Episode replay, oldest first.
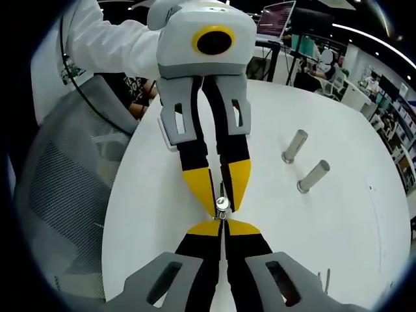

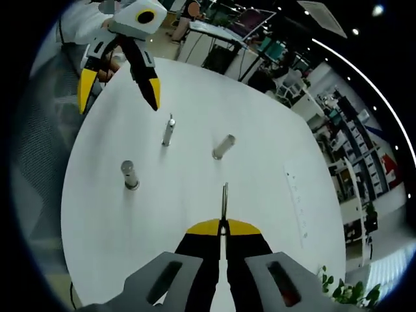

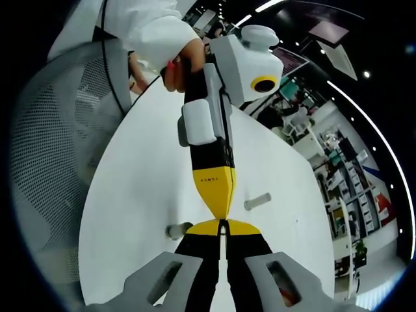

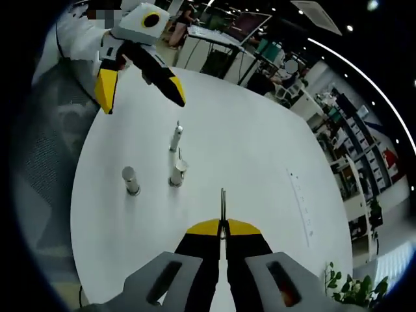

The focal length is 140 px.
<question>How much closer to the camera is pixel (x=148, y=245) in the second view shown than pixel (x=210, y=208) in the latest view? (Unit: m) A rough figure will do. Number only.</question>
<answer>0.08</answer>
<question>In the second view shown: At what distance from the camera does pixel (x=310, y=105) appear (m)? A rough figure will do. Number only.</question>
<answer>2.61</answer>
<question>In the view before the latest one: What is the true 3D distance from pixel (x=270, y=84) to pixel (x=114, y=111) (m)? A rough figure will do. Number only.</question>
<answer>0.28</answer>
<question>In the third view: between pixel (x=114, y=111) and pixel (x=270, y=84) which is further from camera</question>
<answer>pixel (x=114, y=111)</answer>
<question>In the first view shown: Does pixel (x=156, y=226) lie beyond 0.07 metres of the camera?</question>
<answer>Yes</answer>
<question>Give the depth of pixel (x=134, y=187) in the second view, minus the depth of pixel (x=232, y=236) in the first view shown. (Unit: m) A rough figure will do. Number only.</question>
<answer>0.11</answer>
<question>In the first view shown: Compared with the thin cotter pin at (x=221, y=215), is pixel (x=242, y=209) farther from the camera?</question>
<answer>Yes</answer>
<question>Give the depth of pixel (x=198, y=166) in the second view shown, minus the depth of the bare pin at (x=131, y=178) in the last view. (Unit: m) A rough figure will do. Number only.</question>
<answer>0.12</answer>
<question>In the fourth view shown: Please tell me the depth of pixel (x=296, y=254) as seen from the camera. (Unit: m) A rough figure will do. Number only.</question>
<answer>0.26</answer>
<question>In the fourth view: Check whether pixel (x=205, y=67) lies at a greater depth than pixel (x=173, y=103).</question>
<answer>Yes</answer>
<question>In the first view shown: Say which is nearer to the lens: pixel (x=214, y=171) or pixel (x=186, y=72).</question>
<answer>pixel (x=186, y=72)</answer>
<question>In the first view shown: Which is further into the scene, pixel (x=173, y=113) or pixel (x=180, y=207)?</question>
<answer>pixel (x=180, y=207)</answer>
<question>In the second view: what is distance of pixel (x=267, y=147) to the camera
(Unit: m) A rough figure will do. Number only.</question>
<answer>0.43</answer>
